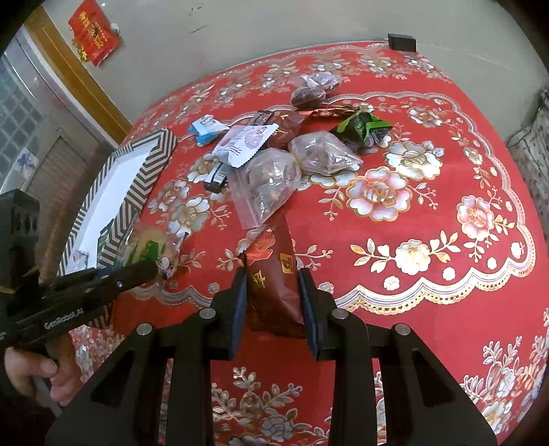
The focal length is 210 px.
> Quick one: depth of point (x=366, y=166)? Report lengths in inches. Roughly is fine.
About 7 inches from the camera.
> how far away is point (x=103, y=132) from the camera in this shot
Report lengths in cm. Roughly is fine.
I'd say 56 centimetres.
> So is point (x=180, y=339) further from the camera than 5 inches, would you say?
no
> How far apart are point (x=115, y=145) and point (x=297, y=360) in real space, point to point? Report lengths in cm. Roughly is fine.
About 90 centimetres.
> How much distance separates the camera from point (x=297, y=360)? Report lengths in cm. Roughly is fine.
Approximately 13 centimetres.
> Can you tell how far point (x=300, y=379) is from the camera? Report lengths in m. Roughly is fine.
Close to 0.12 metres.
